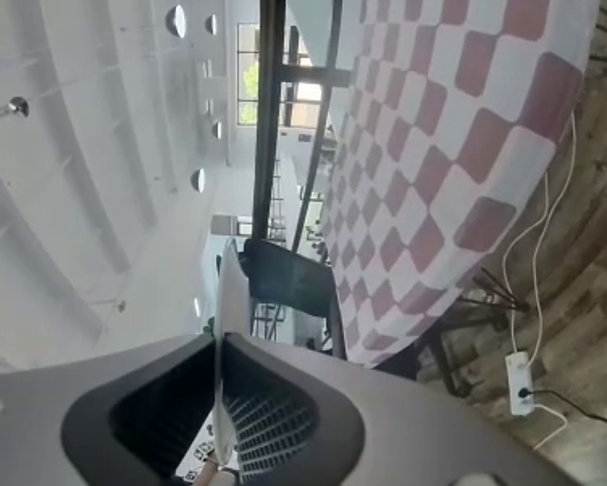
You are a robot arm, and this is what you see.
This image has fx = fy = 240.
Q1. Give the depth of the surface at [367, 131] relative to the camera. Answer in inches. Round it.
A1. 26 inches.

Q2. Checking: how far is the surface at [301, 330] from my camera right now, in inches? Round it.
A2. 57 inches.

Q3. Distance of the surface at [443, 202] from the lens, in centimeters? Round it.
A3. 39 centimeters.

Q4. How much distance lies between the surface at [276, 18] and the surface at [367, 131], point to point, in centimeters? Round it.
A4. 46 centimeters.

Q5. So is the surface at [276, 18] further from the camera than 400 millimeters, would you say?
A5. Yep.

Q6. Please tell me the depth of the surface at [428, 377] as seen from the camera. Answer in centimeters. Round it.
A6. 141 centimeters.

